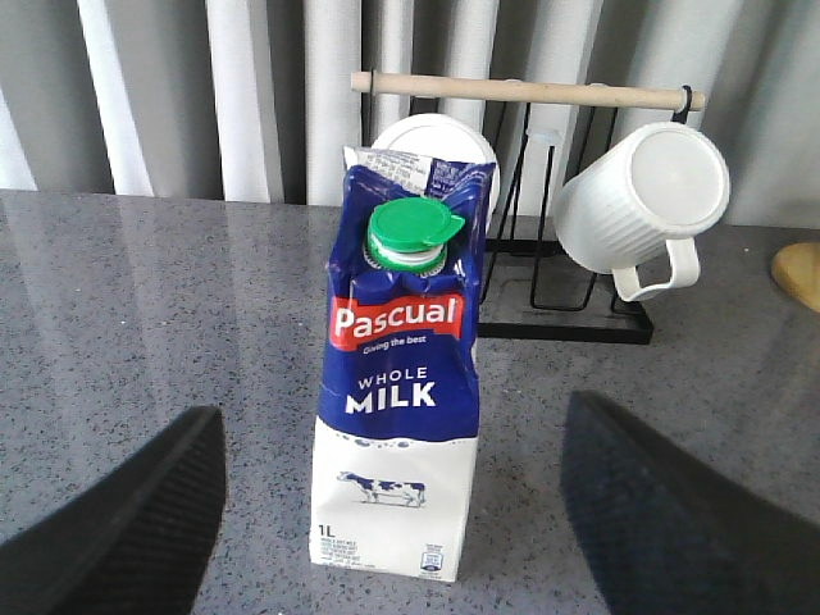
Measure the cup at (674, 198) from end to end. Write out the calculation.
True size ≈ 11.1 cm
Edges: (587, 266), (723, 161)
Size in pixels = sqrt((723 - 587)^2 + (266 - 161)^2) = 172 px
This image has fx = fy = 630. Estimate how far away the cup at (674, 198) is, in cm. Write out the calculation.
Depth = focal length * true size / size in pixels = 630 * 11.1 / 172 = 40.7 cm
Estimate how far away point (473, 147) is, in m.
0.381
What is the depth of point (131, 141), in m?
0.582
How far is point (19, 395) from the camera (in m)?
0.398
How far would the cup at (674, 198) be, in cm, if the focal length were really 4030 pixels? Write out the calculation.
Depth = focal length * true size / size in pixels = 4030 * 11.1 / 172 = 260.1 cm
